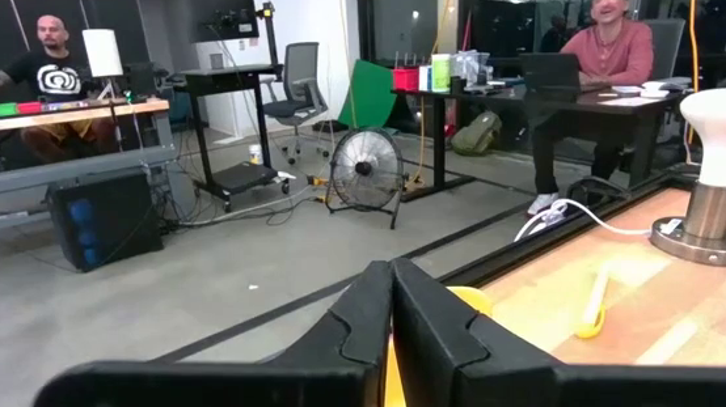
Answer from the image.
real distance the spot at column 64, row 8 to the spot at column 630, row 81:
127.9 inches
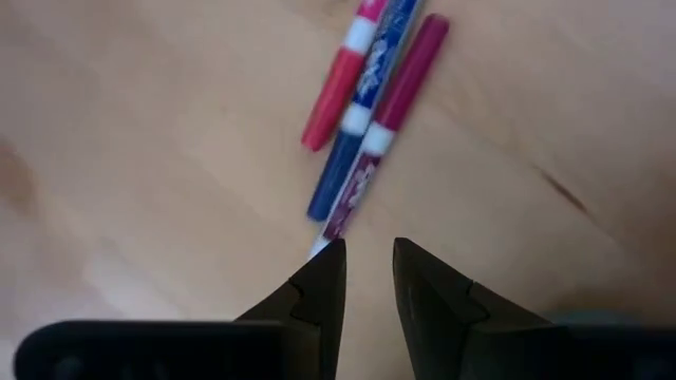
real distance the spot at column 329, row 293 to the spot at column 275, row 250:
5.0 inches
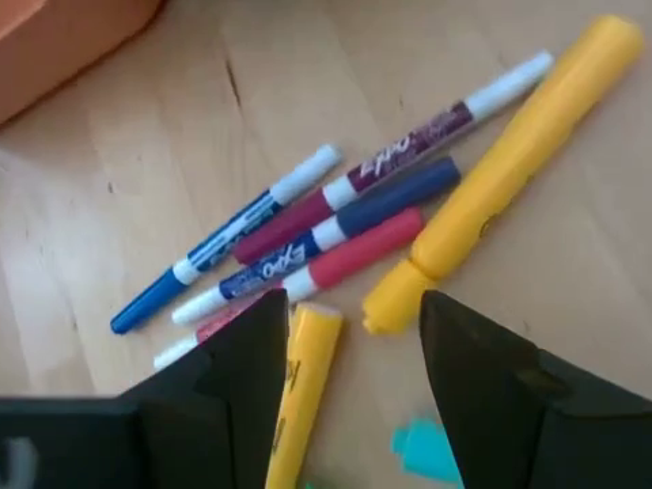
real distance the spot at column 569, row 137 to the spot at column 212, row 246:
6.0 inches
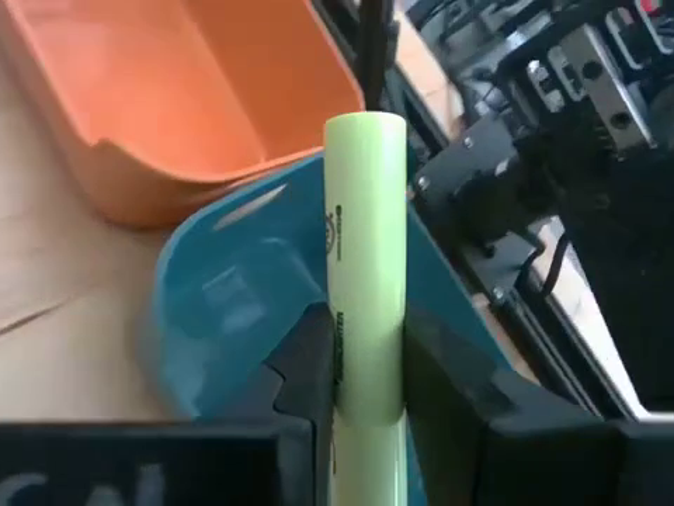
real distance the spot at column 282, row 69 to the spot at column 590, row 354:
14.6 inches
